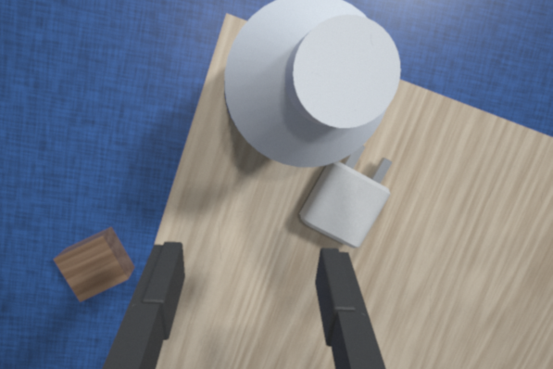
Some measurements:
Query: Lateral offset, tool tip to the plug, in centimeters? Tell me briefly.
Result: It's 6.0 centimeters right.
Query: If the end effector should aim straight at the block, what in-plane move is needed, in centimeters? Tell me briefly.
Result: Adjust 10.2 centimeters left and 5.8 centimeters down.
Query: Shift needed to aim at the bottle, excluding any forward motion, in centimeters? Tell me briefly.
Result: Roughly 1.9 centimeters right and 7.8 centimeters up.
Query: Would the plug remain out ahead of the end effector after it moves 10 centimeters forward?
Result: no
